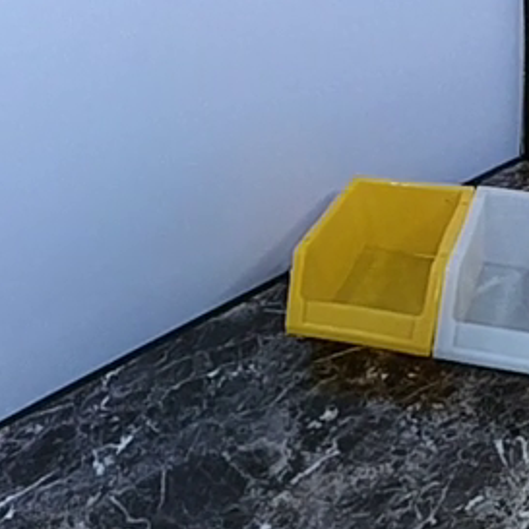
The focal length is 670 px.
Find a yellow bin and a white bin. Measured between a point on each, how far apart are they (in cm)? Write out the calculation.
Yellow bin: pixel (369, 264), depth ~ 63.2 cm
White bin: pixel (524, 280), depth ~ 58.3 cm
Offset across the image ~ 13.9 cm
Depth offset = 63.2 - 58.3 = 4.9 cm
Distance = sqrt(offset across the image**2 + depth offset**2) = sqrt(13.9**2 + 4.9**2) = 14.7 cm
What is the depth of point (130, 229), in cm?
55.8
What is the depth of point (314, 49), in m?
0.59
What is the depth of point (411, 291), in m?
0.59
